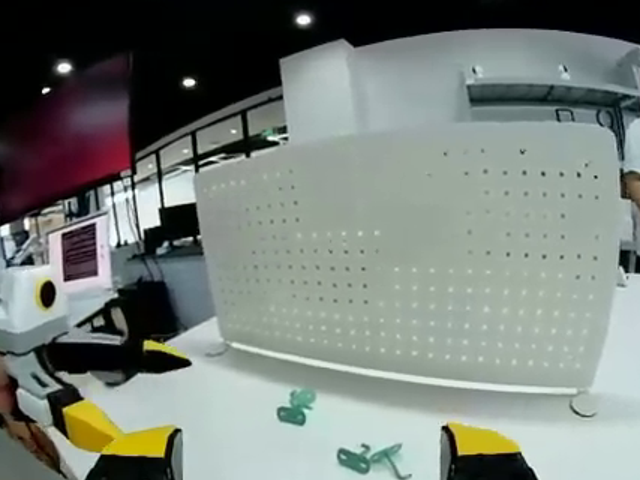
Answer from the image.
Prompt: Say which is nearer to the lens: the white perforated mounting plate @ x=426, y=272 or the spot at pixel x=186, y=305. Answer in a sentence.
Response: Measured from the camera, the closer of the white perforated mounting plate @ x=426, y=272 and the spot at pixel x=186, y=305 is the white perforated mounting plate @ x=426, y=272.

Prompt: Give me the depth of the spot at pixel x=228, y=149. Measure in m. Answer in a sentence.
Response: The estimated depth of the spot at pixel x=228, y=149 from the camera is 4.304 m.

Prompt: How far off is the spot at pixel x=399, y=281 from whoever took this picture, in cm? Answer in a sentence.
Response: The spot at pixel x=399, y=281 has a depth from the camera of 43.6 cm.

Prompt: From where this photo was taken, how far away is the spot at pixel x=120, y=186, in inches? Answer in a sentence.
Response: Seen from the camera, the spot at pixel x=120, y=186 lies at a depth of 209.5 in.

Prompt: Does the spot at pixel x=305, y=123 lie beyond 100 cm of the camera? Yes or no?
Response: yes

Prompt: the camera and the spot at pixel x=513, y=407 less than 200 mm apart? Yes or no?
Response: no

